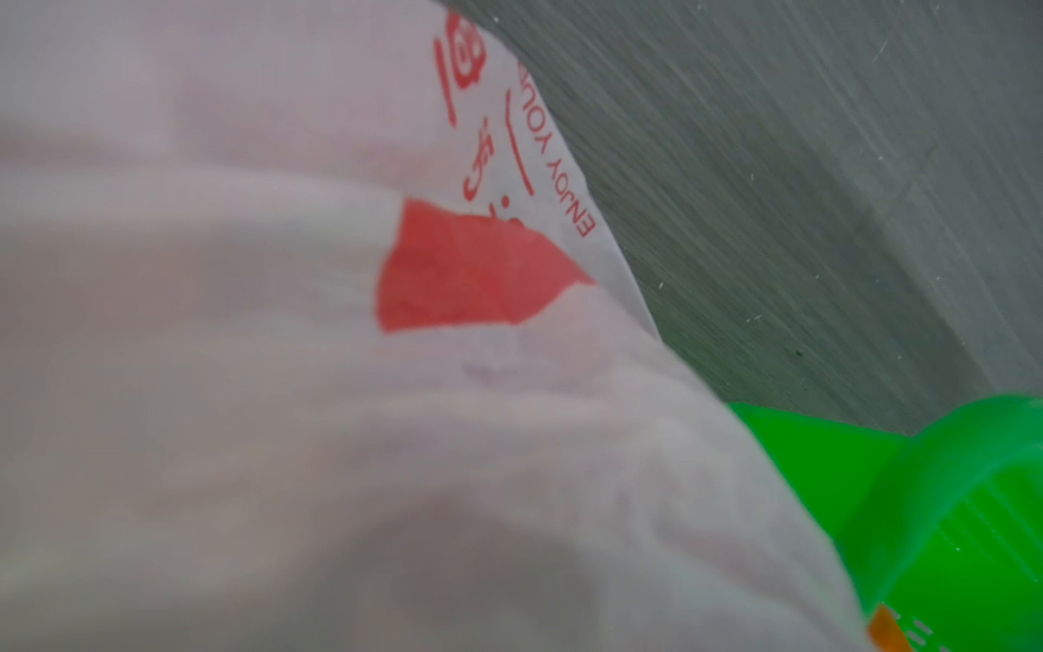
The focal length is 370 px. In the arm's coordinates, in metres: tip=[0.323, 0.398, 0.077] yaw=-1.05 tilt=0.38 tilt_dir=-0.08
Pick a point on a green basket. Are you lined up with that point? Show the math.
Green basket: pixel (929, 506)
Going straight down, the gripper lands at: (478, 436)
Gap right in the image: about 0.090 m
Gap up in the image: about 0.016 m, after correcting for the viewing angle (in raw pixels, the point is below the landing spot)
Image right, in the arm's axes = (cos(yaw), sin(yaw)) = (cos(-1.05), sin(-1.05)) = (0.498, -0.867)
Image up, in the arm's axes = (-sin(yaw), cos(yaw)) = (0.867, 0.498)
Move = gap right * image right + gap up * image up = 0.090 * (0.498, -0.867) + 0.016 * (0.867, 0.498) = (0.059, -0.070) m
Goal = tip + move = (0.323, 0.398) + (0.059, -0.070) = (0.382, 0.328) m
Distance to move = sqrt(0.059^2 + (-0.070)^2) = 0.092 m
Lined up (within 0.02 m)? 0.092 >= 0.02, so no
